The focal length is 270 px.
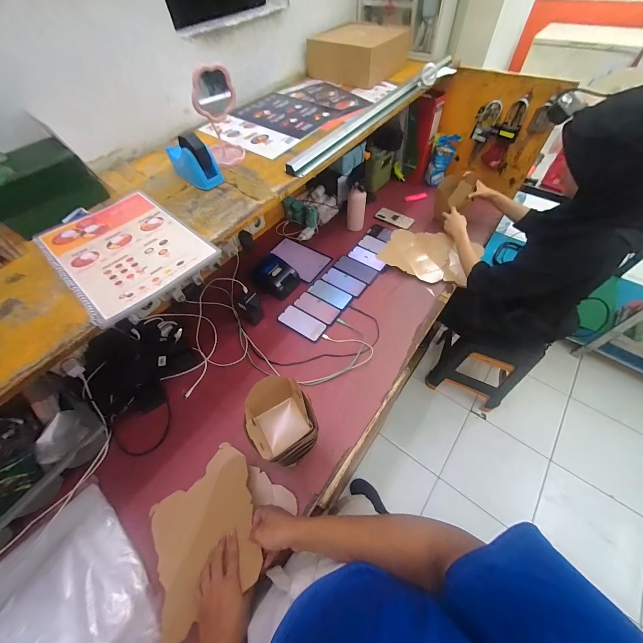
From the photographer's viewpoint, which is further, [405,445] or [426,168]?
[405,445]

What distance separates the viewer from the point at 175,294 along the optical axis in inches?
34.84

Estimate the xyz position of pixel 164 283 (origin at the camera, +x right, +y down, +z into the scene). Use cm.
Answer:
(-27.3, -6.6, 47.2)

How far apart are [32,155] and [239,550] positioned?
839mm

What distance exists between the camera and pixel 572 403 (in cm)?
169.6

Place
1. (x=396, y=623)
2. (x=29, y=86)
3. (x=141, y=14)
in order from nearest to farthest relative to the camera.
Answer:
1. (x=396, y=623)
2. (x=29, y=86)
3. (x=141, y=14)

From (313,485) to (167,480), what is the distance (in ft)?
1.23

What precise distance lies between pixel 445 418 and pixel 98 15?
6.273 feet

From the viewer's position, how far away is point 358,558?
412 millimetres

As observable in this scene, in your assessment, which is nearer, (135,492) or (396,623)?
(396,623)

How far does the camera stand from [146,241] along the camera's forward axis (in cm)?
54.0

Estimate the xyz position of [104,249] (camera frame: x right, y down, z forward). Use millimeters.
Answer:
(-413, -138, 516)

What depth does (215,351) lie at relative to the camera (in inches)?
34.50

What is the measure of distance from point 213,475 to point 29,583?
0.39 metres

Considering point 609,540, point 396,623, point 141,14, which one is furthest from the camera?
point 609,540

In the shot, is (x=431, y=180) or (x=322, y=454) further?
(x=431, y=180)

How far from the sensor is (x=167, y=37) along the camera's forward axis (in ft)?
2.20

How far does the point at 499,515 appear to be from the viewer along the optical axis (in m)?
1.26

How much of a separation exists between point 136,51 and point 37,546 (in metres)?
1.16

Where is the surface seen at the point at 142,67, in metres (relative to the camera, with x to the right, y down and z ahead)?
(-0.442, -0.627, 0.668)

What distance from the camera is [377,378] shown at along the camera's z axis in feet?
2.66

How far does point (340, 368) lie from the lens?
837 millimetres

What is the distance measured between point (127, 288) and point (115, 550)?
0.59 metres
